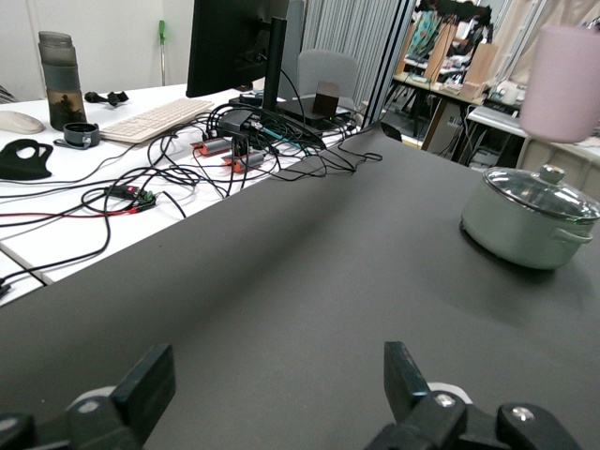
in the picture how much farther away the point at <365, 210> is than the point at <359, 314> 11 inches
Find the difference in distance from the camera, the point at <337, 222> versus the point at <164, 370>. 25 inches
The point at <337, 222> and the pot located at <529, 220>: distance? 15 inches
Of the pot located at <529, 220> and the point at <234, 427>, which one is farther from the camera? the pot located at <529, 220>
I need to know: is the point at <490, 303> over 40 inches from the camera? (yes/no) no
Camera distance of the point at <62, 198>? 26 inches
